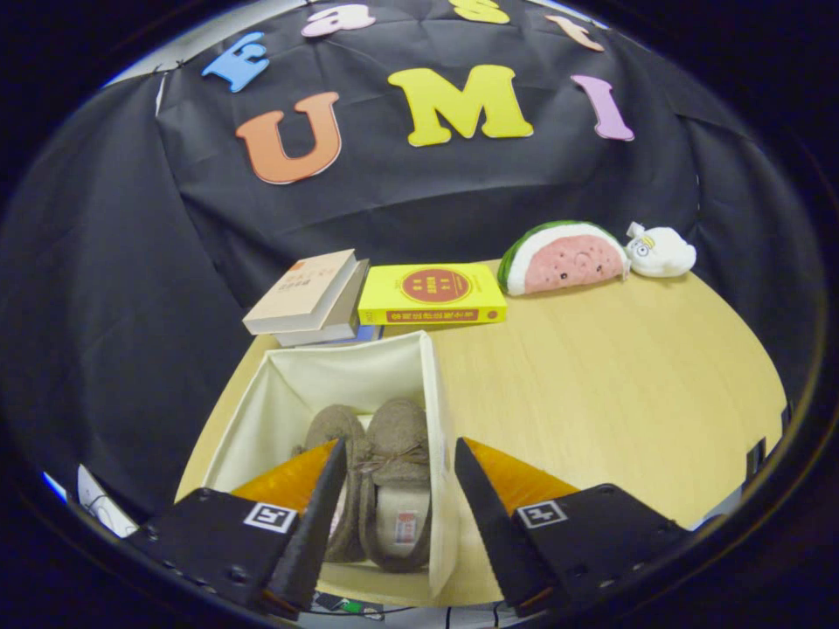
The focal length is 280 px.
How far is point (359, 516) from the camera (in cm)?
21.2
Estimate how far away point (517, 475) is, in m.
0.093
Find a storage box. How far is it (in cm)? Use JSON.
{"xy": [308, 378], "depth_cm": 30.1}
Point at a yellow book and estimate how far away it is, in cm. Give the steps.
Pixel: (417, 293)
Opposite edges: (361, 296), (500, 292)
Size in the image = √((500 − 361)² + (296 − 292)²) = 139 px
Actual size ≈ 25.9 cm
Depth = focal length × actual size / size in the image = 280 × 25.9 / 139 = 52.2 cm
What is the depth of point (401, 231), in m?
0.780
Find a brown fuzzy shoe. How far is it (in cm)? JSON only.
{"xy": [393, 527], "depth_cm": 20.8}
